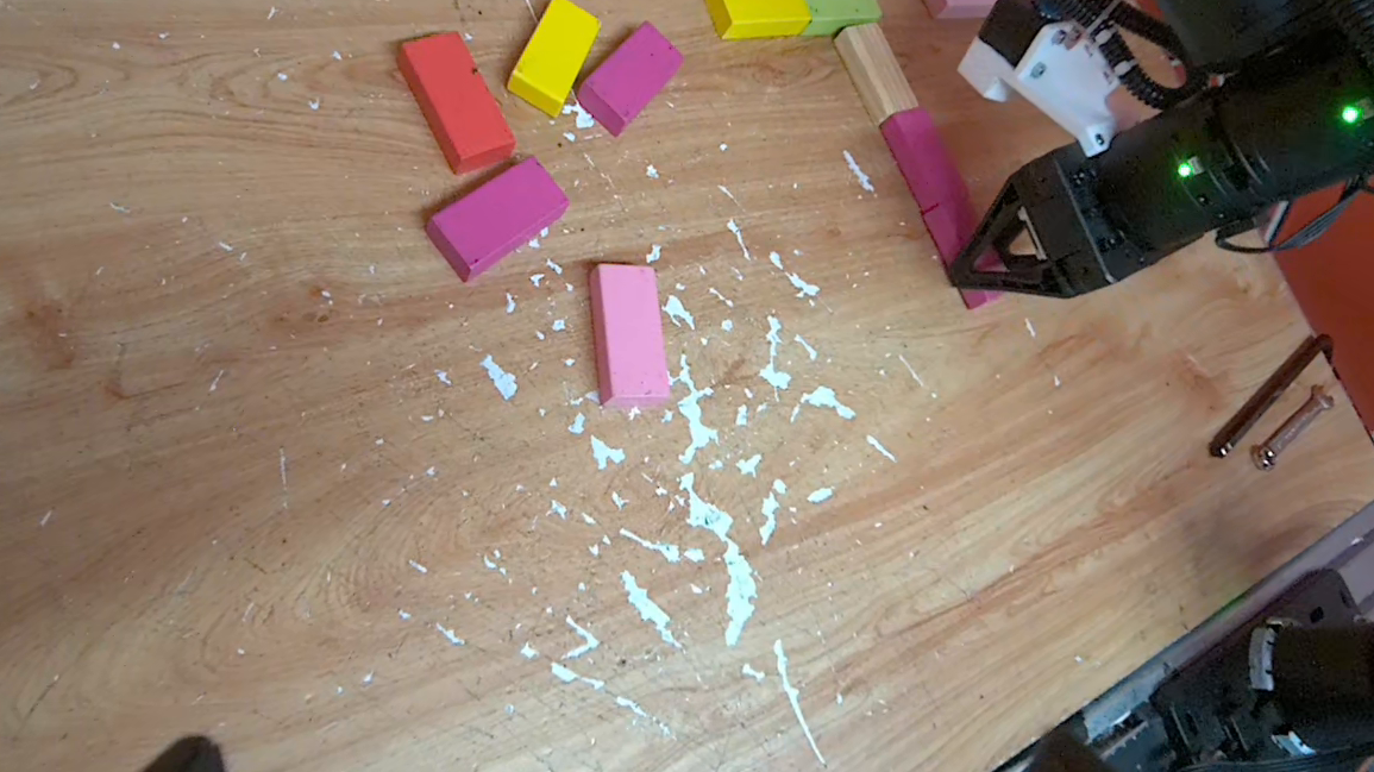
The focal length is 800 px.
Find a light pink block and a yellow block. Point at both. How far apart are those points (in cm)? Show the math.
Light pink block: at (625, 289), depth ~ 36.7 cm
Yellow block: at (560, 41), depth ~ 40.0 cm
Gap in the image plane ~ 12.2 cm
Depth gap = 40.0 - 36.7 = 3.3 cm
Straight-line distance = sqrt(gap in the image plane**2 + depth gap**2) = sqrt(12.2**2 + 3.3**2) = 12.6 cm
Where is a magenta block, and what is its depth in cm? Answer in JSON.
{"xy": [640, 66], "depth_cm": 41.2}
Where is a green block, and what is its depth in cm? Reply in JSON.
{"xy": [839, 1], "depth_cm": 49.4}
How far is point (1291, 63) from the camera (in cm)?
32.9
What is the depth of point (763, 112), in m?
0.456
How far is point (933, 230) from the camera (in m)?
0.475
